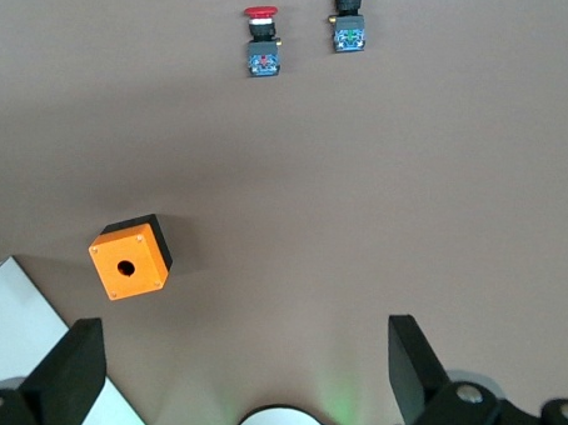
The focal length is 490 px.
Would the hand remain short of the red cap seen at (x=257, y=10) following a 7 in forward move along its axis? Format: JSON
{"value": true}
